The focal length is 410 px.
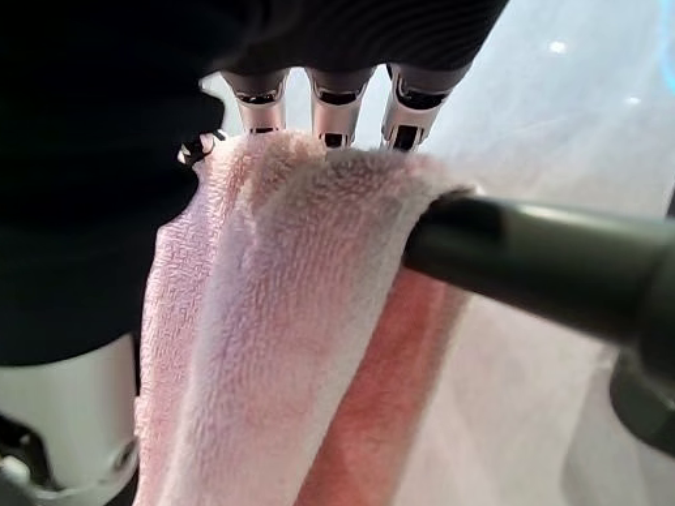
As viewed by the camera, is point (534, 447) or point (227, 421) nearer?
point (227, 421)

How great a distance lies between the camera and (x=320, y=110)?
0.157 m

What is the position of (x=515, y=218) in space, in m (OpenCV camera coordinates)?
(0.034, -0.006, 0.084)

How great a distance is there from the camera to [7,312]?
49 mm

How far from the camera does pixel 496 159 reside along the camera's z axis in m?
0.238

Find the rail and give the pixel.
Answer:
[552, 267]

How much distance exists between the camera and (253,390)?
0.114 meters

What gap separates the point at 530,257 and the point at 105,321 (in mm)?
71

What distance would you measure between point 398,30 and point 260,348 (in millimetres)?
82

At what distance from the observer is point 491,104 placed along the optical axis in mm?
251

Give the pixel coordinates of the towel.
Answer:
[280, 346]

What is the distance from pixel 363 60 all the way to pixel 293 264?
2.00 inches

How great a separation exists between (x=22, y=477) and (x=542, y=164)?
9.10 inches

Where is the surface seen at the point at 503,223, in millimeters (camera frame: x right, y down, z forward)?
(32, -6, 86)

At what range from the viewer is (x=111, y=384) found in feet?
0.209

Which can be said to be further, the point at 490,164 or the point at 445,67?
the point at 490,164

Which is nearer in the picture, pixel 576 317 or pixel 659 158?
pixel 576 317

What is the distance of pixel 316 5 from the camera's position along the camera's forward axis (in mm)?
74

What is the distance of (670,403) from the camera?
5.67 inches
